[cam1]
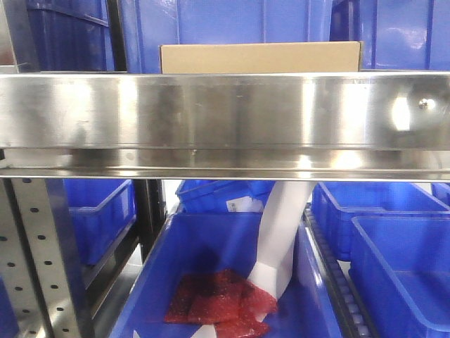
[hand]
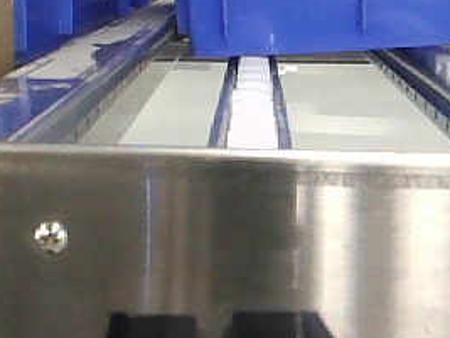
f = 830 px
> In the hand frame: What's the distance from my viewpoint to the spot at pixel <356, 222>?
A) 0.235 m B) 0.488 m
A)
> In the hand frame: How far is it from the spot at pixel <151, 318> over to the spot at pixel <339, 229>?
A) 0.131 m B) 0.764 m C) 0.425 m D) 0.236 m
A)
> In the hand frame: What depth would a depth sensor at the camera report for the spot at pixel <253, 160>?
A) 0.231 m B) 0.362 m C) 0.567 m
A)
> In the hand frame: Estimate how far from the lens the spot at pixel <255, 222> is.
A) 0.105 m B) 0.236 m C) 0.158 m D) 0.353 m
B)
